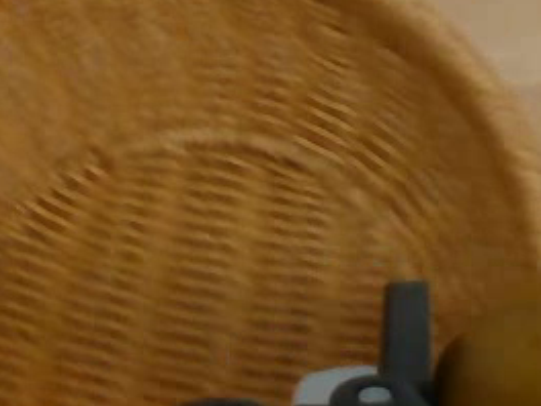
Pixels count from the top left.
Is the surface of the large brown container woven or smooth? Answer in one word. Woven
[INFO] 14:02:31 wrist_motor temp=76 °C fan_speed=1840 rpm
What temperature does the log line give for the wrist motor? 76 °C
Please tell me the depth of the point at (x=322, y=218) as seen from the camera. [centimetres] 37.0
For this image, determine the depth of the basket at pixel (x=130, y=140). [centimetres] 40.0
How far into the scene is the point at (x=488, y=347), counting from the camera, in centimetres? 16.6
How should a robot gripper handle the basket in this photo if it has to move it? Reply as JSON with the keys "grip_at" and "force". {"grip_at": "rim", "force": "gentle"}
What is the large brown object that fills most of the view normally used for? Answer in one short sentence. It is normally used for holding or carrying things such as fruit or bread.
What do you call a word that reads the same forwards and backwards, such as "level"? A palindrome
